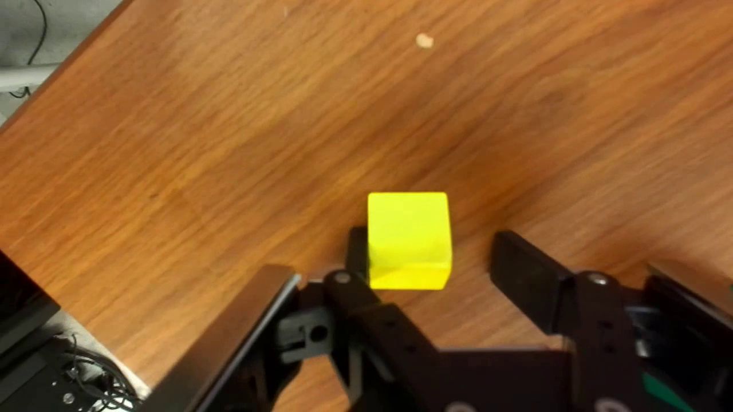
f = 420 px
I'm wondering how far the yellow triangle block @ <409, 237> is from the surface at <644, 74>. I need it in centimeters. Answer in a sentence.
The distance is about 9.9 centimeters.

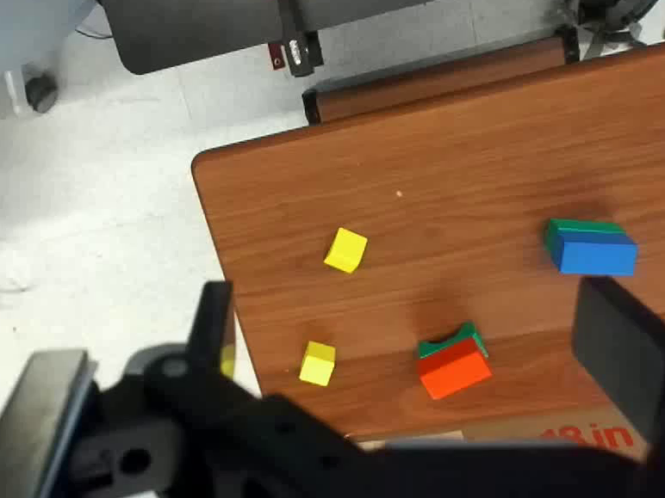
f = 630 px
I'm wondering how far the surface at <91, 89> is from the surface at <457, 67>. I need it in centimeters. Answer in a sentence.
The distance is about 78.8 centimeters.

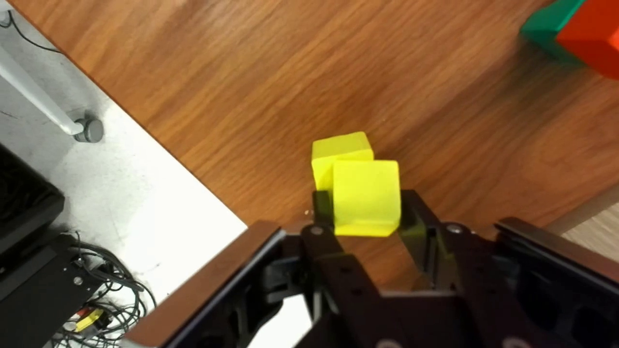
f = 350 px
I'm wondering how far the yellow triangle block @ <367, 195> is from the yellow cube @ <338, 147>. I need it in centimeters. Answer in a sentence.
The distance is about 3.3 centimeters.

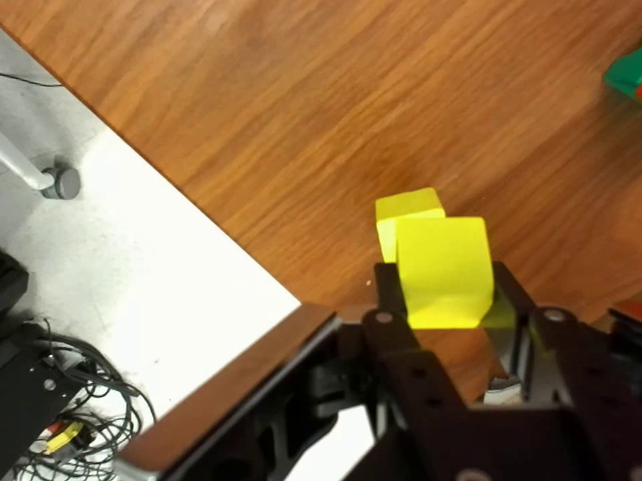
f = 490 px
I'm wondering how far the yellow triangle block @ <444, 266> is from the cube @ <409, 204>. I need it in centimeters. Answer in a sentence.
The distance is about 6.4 centimeters.

